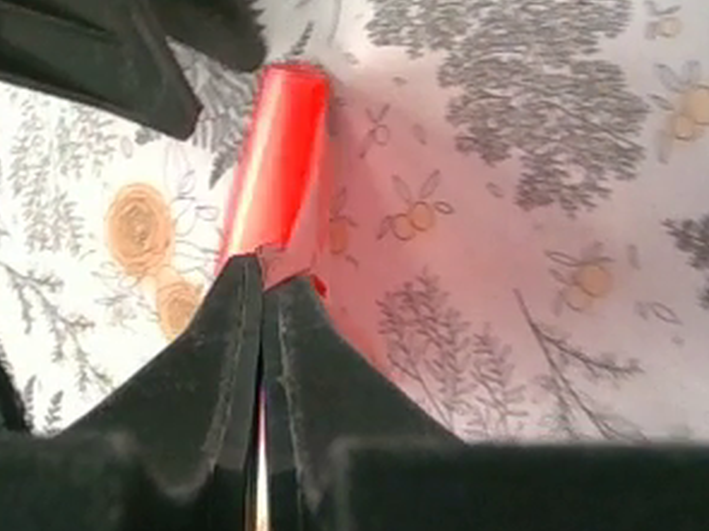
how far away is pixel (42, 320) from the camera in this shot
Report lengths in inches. 17.2 inches
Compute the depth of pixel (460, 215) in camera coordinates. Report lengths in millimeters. 316 millimeters
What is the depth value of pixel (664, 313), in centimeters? 28.5 centimeters
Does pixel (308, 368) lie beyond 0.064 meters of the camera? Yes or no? yes
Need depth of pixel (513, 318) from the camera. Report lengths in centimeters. 31.0 centimeters
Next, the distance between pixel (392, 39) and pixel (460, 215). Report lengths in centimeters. 6.4 centimeters
